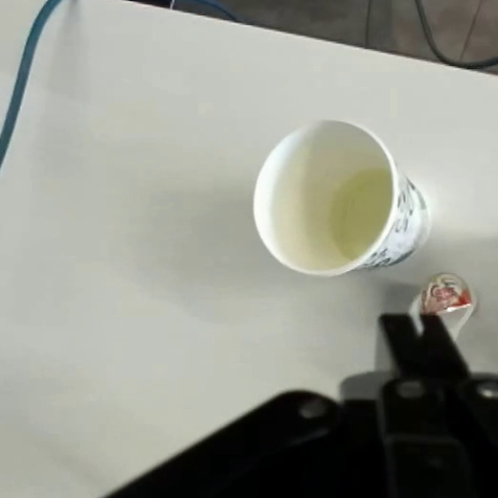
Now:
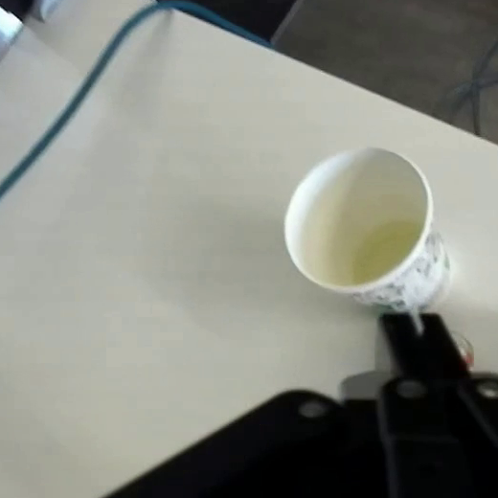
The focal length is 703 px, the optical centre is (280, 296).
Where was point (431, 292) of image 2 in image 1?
[413, 239]
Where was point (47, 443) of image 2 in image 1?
[87, 458]
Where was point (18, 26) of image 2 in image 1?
out of view
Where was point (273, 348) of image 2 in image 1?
[275, 321]
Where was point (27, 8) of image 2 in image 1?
out of view
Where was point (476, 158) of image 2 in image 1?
[426, 84]
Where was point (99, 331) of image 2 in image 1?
[103, 341]
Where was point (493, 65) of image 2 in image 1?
out of view
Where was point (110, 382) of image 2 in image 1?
[128, 388]
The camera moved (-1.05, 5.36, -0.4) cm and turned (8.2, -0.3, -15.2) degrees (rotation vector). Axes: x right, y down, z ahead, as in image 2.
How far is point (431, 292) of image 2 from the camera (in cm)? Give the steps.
Match in image 1: (413, 239)
Lens distortion: small
Without the rotation = (413, 239) rotated by (-8.2, 0.3, 15.2) degrees = (414, 376)
Disparity in y = 376 − 292 = 84 px
Pixels from centre = 376 − 296 = 80 px
Depth = (focal length × move down − pixels from centre × move ahead) ÷ disparity = (703 × 5.36 − 80 × (-0.4)) ÷ 84 = (3768.08 − (-32)) ÷ 84 = 3800.08 ÷ 84 = 45.2 cm
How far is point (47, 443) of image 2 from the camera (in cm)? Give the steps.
Match in image 1: (87, 458)
Lens distortion: small
Without the rotation = (87, 458) rotated by (-8.2, 0.3, 15.2) degrees = (33, 508)
Disparity in y = 508 − 443 = 65 px
Pixels from centre = 508 − 296 = 212 px
Depth = (focal length × move down − pixels from centre × move ahead) ÷ disparity = (703 × 5.36 − 212 × (-0.4)) ÷ 65 = (3768.08 − (-84.8)) ÷ 65 = 3852.88 ÷ 65 = 59.3 cm
